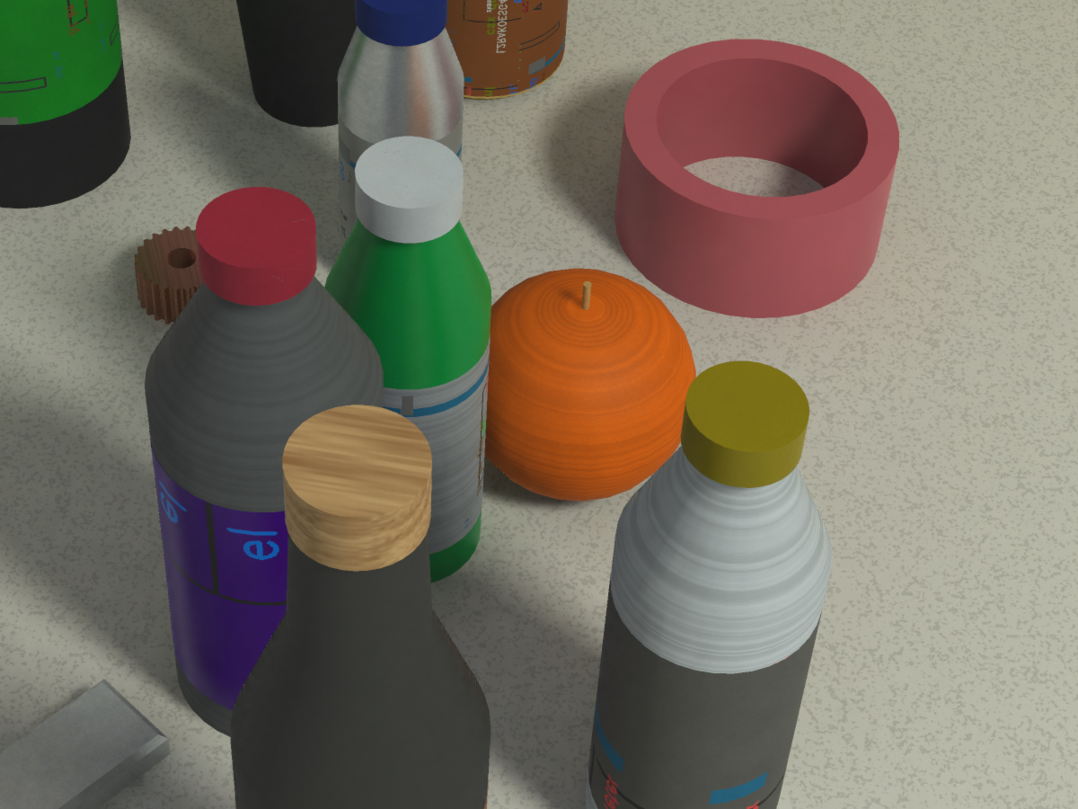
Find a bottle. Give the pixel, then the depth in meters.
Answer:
[424, 322], 0.650 meters

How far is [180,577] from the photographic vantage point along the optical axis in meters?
0.648

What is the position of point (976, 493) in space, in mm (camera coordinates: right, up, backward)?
(147, -30, -771)

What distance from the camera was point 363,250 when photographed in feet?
2.119

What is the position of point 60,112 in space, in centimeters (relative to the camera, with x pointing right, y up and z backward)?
(-17.0, 10.4, -81.7)

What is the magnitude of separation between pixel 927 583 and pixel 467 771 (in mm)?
268

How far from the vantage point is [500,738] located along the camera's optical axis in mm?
695

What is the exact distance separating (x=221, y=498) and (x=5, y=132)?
263mm

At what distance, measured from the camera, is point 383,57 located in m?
0.745

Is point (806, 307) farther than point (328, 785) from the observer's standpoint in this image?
Yes

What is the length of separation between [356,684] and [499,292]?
0.350 metres

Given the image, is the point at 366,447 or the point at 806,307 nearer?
the point at 366,447

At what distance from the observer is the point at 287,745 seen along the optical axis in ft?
1.653

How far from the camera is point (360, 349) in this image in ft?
2.005

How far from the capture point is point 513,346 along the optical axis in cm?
71.9

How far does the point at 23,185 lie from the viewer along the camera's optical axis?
83.5 cm

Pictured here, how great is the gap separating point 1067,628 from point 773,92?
0.785 feet

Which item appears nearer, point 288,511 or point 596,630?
point 288,511
